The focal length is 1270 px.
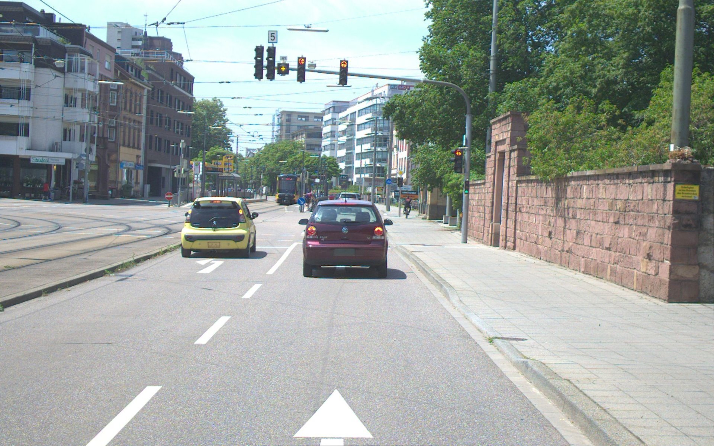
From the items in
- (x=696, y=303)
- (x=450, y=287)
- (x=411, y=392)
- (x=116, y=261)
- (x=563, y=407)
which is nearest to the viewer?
(x=563, y=407)

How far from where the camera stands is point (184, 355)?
39.3ft

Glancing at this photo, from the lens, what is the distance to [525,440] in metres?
8.03

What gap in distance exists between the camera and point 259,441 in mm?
7819

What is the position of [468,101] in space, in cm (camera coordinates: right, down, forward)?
(463, -473, 5197)

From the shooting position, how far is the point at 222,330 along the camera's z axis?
1432cm

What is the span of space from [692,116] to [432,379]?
13705 mm

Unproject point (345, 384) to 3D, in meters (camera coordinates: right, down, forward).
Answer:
(-0.07, 1.32, 10.23)

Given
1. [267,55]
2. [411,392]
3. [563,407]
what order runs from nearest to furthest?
[563,407] < [411,392] < [267,55]

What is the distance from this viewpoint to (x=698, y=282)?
17872 millimetres

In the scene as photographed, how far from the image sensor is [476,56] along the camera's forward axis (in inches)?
2008

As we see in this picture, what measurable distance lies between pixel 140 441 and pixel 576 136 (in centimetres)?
2079

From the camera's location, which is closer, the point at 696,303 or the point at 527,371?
the point at 527,371

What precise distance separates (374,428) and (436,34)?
160 ft

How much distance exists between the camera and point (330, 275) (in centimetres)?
2369

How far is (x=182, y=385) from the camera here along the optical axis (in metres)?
10.2

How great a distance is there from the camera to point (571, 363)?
10912mm

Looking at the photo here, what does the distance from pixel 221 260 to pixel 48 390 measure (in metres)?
18.1

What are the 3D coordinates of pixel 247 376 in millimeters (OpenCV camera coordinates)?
(-902, 1315, 10679)

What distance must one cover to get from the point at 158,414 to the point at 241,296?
10144mm

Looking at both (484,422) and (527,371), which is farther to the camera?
(527,371)

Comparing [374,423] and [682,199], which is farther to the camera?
[682,199]

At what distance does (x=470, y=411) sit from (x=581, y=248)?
17.0 meters
